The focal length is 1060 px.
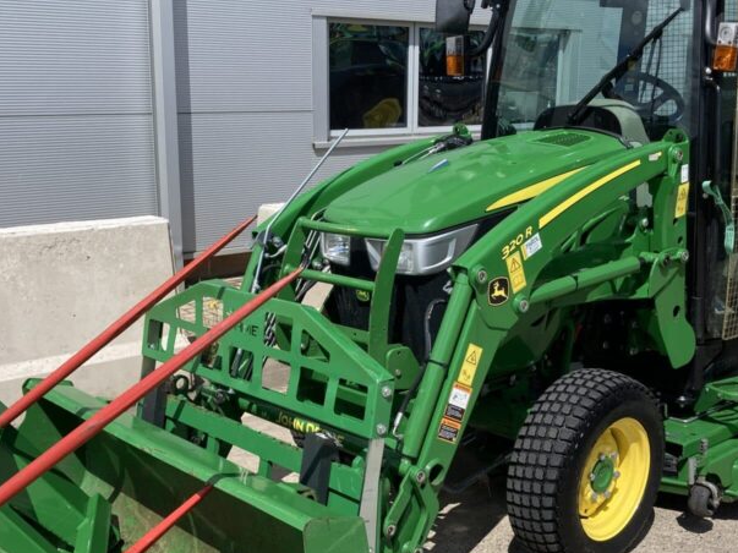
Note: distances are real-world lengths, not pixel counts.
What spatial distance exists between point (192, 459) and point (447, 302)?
41.5 inches

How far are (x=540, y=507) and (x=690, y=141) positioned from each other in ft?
5.57

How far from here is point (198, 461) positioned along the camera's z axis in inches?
138

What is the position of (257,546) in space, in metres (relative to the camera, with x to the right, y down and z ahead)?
(-0.36, 0.88, 3.43)

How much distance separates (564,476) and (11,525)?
1.93m

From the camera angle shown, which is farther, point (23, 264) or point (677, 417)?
point (23, 264)

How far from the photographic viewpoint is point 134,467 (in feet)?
12.9

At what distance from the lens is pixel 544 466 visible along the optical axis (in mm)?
3804

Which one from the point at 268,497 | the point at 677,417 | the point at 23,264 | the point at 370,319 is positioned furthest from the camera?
the point at 23,264

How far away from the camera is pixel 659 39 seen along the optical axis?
4495mm

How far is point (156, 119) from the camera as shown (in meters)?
8.62

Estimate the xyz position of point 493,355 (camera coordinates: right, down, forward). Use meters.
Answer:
(0.45, 0.29, 3.81)

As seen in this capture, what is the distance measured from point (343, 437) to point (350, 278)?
697 millimetres

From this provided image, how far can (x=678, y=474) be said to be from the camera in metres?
4.37

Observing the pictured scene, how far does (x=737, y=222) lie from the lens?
468 centimetres

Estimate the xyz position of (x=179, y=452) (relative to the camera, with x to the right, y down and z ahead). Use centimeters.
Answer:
(-64, 60, 359)

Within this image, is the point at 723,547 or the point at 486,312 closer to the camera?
the point at 486,312

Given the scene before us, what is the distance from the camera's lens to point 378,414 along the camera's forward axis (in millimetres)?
3305

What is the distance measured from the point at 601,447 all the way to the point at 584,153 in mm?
1171

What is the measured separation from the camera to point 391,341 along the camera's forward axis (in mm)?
4015

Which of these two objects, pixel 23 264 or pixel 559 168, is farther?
pixel 23 264

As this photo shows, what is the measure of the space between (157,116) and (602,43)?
474cm

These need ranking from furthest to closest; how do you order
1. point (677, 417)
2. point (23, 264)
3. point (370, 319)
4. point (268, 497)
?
1. point (23, 264)
2. point (677, 417)
3. point (370, 319)
4. point (268, 497)
